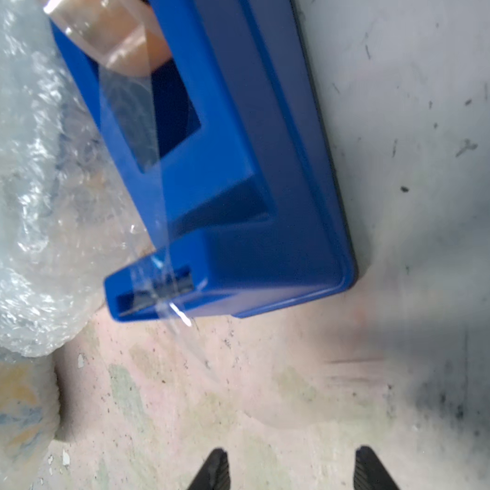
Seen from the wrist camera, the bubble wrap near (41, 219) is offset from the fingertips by 101mm left.
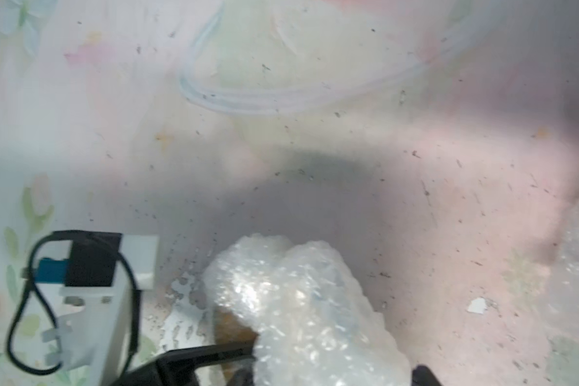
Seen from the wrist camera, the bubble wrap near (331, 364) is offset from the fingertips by 4mm right.
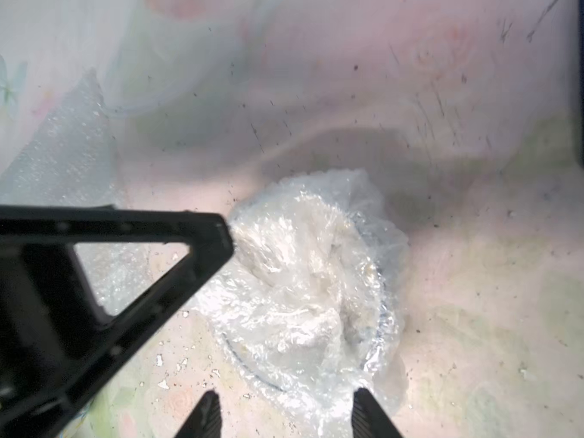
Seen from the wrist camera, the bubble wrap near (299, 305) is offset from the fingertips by 14mm right.
